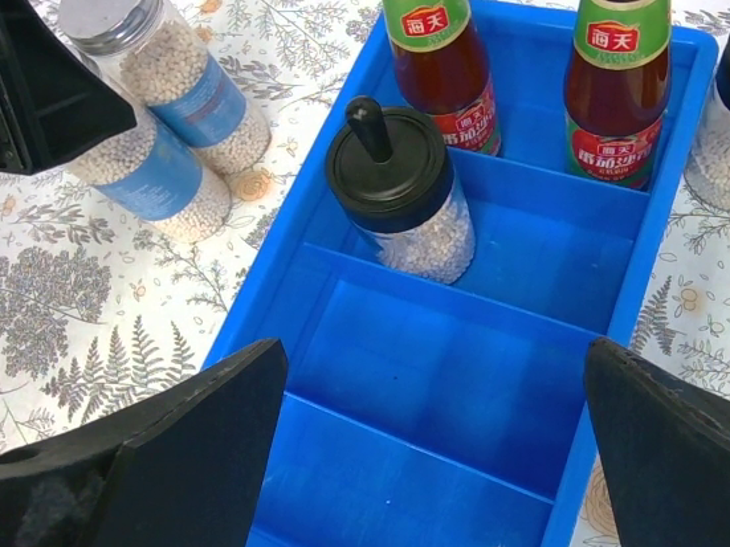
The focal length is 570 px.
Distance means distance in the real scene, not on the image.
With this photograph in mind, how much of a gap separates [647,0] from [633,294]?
0.405ft

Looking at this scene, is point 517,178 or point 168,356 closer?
point 517,178

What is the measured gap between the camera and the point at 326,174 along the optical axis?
11.51 inches

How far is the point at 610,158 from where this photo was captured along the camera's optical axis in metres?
0.294

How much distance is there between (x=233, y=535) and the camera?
11.7cm

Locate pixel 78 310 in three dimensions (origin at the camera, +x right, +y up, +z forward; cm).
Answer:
(-21.6, -2.8, 46.4)

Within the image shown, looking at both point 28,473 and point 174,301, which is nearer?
point 28,473

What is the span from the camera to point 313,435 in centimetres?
36.0

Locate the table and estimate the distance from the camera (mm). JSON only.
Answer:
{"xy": [716, 253], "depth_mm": 323}

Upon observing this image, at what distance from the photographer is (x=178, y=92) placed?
380mm

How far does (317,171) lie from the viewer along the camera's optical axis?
1.094ft

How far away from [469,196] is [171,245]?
0.233m

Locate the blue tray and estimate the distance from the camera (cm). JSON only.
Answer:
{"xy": [557, 240], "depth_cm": 35.4}

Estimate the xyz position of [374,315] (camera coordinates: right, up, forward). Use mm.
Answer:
(7, -28, 376)

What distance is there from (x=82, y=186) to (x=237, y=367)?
45.2 cm

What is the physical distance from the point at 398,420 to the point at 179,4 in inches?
17.62

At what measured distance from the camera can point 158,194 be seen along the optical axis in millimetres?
395

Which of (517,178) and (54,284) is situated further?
(54,284)

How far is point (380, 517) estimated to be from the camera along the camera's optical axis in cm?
33.0
